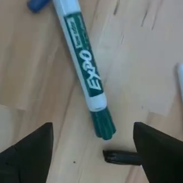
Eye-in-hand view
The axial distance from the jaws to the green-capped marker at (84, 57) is 4 cm.
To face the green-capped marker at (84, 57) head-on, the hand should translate 0 cm left and 4 cm up.
